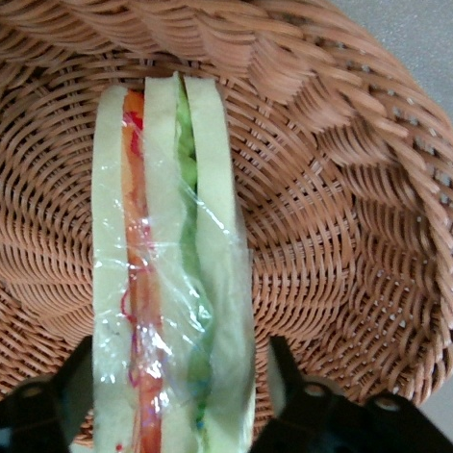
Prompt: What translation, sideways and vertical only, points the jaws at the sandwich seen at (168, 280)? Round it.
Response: Correction is 0 centimetres left and 4 centimetres up.

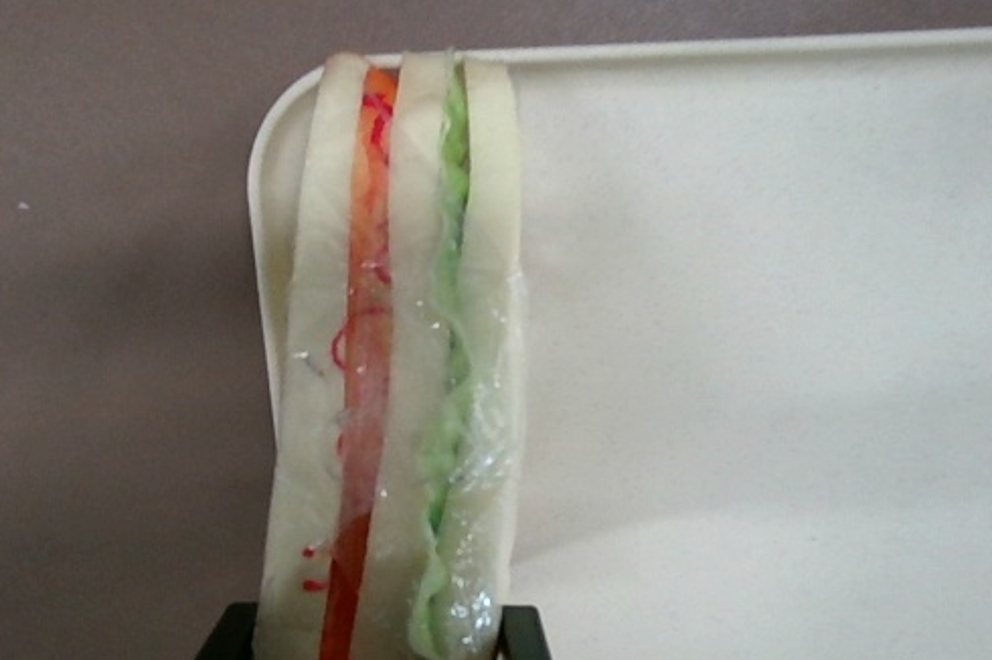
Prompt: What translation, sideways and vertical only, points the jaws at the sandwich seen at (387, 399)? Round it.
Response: Correction is 0 centimetres right and 5 centimetres up.

